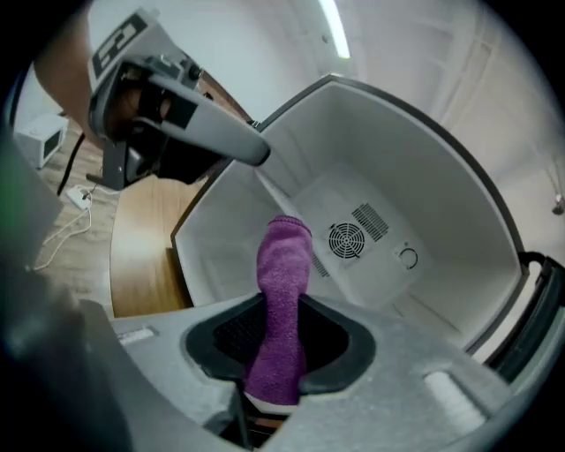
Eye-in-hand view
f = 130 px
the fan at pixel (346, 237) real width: 3.3in.
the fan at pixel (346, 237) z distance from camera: 11.1in.
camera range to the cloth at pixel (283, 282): 3.9in.
